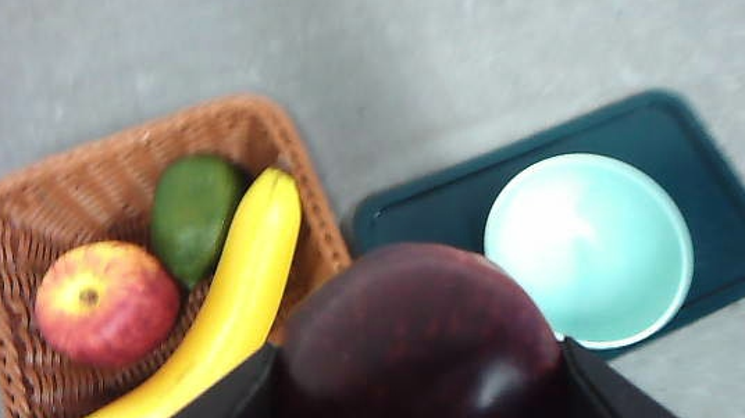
Would the dark maroon plum seen at <419, 395> take up less of the picture if it were relocated to the red apple seen at <107, 303>'s position?
yes
If the yellow banana seen at <205, 339> is handed over to where the dark maroon plum seen at <419, 395> sits, which way does it travel in the image, left or right?
right
If objects are stored in an array ordered by image column, with index 0 at the left, which gets the last index: the dark maroon plum seen at <419, 395> or the green avocado seen at <192, 214>?
the dark maroon plum
If the red apple seen at <107, 303> were moved to the opposite side of the gripper, would it then be to the right of the gripper from the camera's view?
yes
